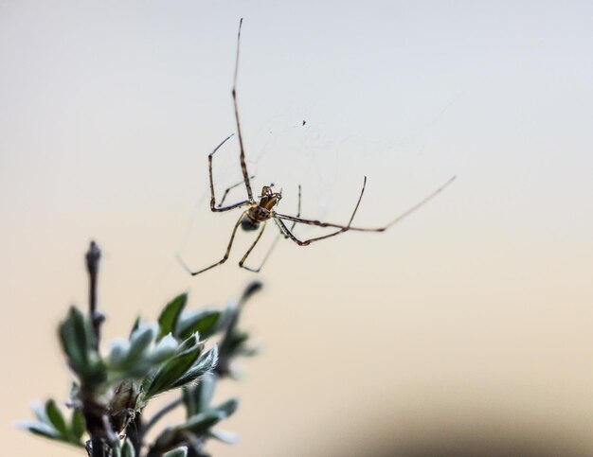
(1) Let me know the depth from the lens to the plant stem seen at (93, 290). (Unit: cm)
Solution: 14.2cm
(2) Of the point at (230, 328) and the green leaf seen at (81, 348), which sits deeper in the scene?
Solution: The point at (230, 328)
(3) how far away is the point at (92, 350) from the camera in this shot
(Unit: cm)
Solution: 14.0cm
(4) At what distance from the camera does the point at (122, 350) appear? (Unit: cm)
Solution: 14.6cm
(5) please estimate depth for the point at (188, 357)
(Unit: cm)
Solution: 16.3cm
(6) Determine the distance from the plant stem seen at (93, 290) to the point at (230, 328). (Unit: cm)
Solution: 5.7cm
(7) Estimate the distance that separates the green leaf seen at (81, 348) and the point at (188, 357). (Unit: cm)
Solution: 2.7cm
